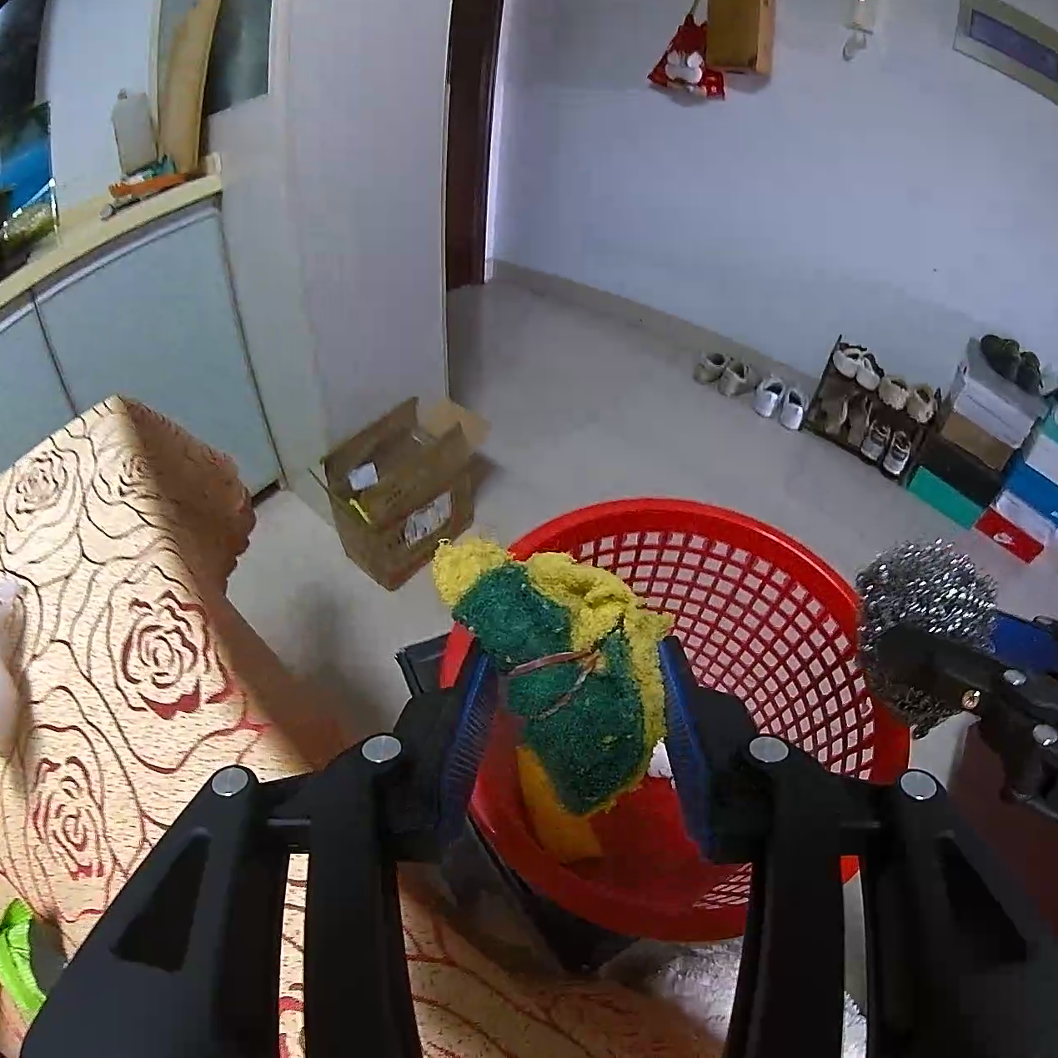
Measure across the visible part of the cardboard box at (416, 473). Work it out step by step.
Real span ≈ 36.9 cm
Endpoints: (341, 540), (480, 417)
Span in pixels = √((480 − 341)² + (540 − 417)²) = 186 px
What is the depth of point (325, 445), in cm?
87.5
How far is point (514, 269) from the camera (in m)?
2.089
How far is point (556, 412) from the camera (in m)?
1.450
